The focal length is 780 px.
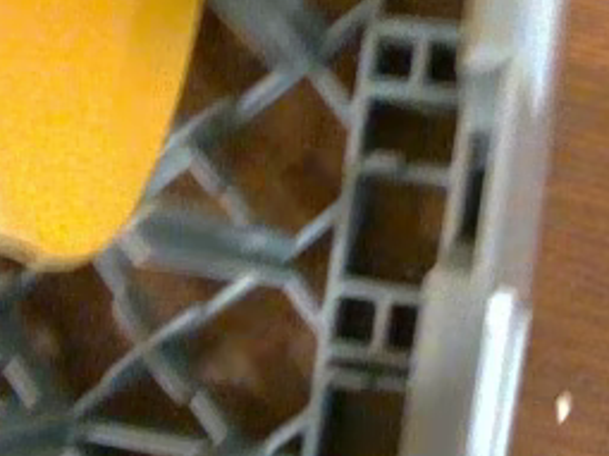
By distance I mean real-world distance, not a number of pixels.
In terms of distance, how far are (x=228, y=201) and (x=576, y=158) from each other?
93 millimetres

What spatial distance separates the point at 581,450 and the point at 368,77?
11.0 cm

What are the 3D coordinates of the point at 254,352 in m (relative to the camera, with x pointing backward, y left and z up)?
(-0.208, 0.013, -0.033)

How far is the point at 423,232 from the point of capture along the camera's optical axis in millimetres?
201

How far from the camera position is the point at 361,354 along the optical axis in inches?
7.81

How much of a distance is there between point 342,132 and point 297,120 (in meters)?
0.013

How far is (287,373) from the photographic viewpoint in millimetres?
205

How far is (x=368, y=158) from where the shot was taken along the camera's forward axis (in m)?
0.203

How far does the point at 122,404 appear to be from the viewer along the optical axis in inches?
8.56

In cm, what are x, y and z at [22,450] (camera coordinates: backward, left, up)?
(-21.0, 7.2, -5.8)

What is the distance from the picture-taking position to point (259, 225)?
21.1 centimetres

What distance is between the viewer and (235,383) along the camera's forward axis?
20.9cm

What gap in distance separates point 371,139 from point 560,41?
5.7cm

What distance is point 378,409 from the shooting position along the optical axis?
0.654 ft

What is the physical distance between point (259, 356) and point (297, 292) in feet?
0.067

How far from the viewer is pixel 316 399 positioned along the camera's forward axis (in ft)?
0.649

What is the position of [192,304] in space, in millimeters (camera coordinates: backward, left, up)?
(-216, 29, -21)
